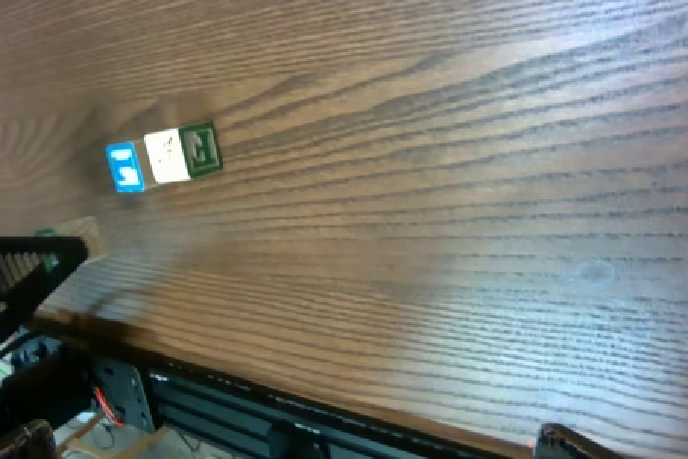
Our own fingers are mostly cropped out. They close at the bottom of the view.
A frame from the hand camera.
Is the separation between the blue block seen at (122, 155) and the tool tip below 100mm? No.
